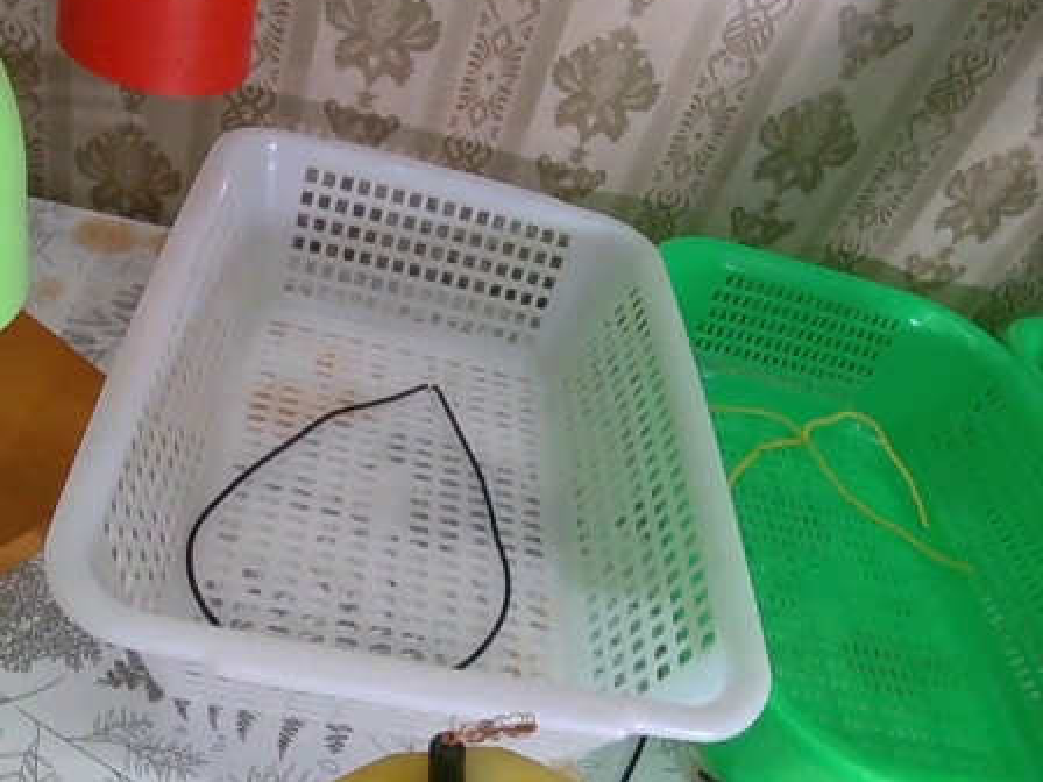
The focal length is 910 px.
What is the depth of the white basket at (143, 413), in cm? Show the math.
Actual size ≈ 27.0 cm
Edge pixels: (118, 353), (744, 553)
Apparent size = sqrt((744 - 118)^2 + (553 - 353)^2) = 657 px
Distance = focal length * actual size / apparent size = 910 * 27.0 / 657 = 37.4 cm
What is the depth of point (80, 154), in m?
0.588
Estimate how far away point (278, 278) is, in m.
0.555
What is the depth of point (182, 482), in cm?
42.2
